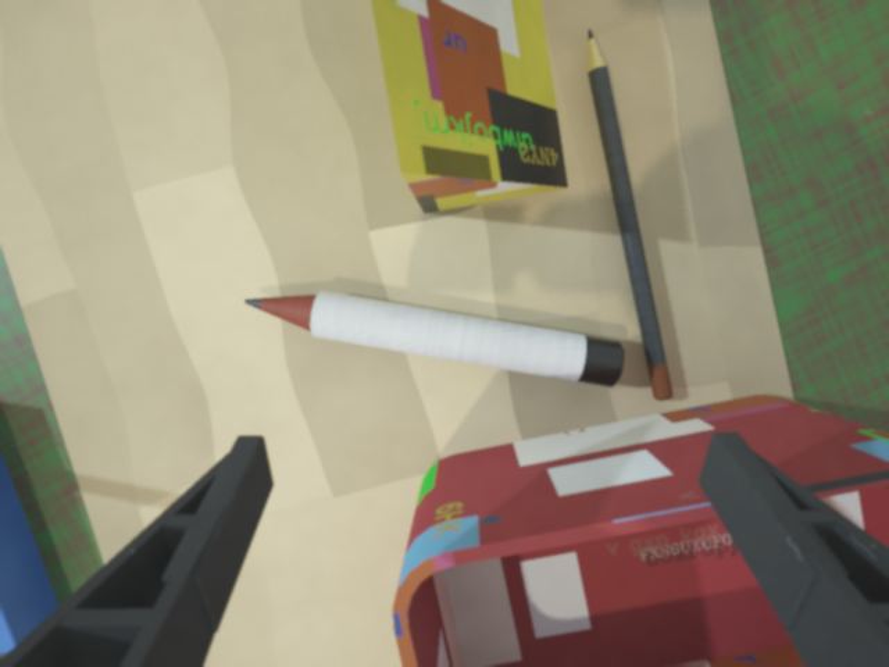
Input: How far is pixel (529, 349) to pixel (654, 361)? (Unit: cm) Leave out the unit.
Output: 4.9
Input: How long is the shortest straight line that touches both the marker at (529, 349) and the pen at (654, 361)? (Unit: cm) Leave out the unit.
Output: 1.0
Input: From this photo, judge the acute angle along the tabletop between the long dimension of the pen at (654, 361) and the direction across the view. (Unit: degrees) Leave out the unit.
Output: 77
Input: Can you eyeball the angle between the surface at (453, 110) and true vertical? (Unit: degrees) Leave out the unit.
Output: 37
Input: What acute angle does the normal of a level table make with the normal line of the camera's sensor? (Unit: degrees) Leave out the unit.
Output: 6
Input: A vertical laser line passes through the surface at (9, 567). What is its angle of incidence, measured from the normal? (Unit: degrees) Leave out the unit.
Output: 90
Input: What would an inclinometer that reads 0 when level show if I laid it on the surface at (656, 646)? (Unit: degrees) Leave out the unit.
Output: 0
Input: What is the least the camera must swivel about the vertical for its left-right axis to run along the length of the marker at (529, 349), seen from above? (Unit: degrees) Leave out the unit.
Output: 9
